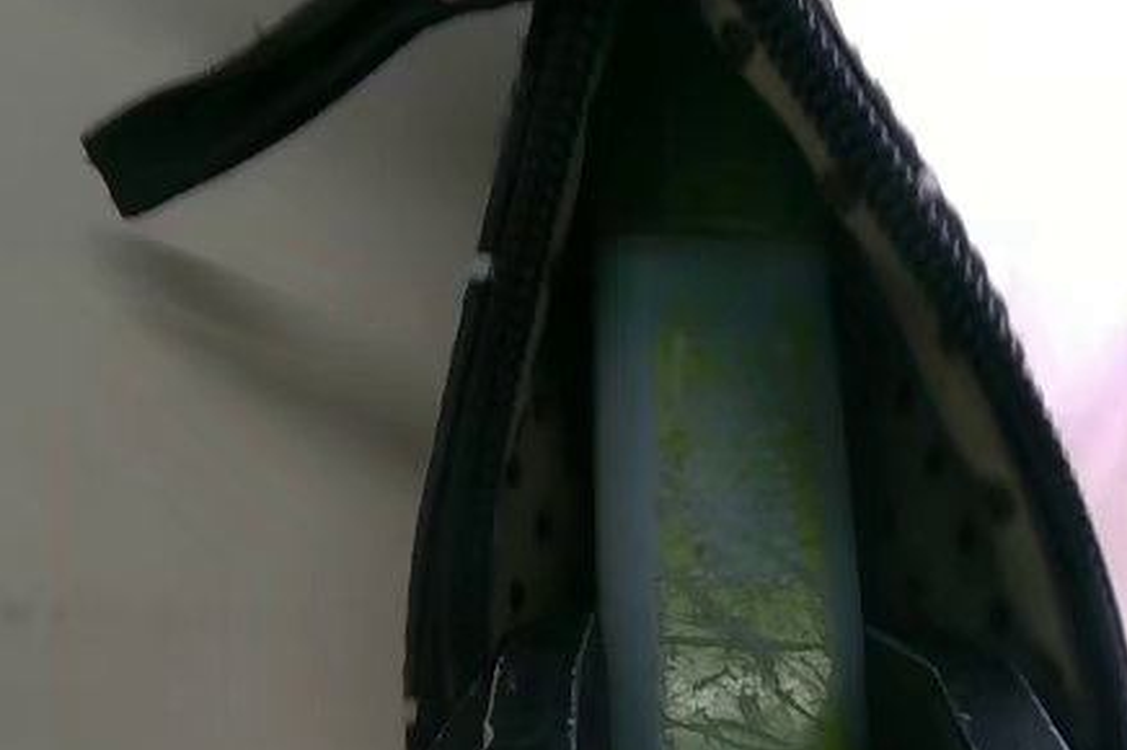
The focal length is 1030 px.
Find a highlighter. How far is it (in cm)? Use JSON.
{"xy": [737, 686], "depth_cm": 8.6}
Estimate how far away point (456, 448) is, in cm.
8.5
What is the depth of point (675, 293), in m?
0.095
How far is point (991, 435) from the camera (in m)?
0.081
